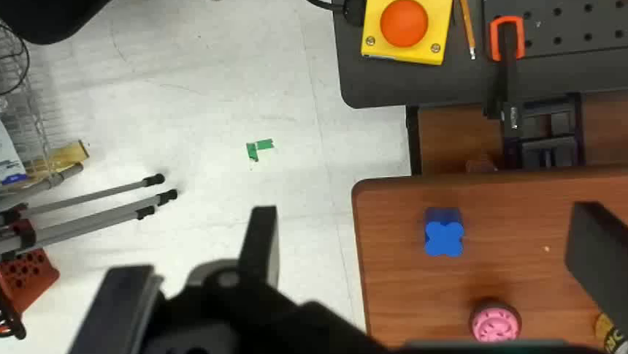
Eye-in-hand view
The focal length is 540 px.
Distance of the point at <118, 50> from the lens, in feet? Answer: approximately 4.6 ft
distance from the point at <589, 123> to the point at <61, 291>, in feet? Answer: approximately 5.1 ft
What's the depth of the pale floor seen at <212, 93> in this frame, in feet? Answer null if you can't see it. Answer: approximately 4.6 ft
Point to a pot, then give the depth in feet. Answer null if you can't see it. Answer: null
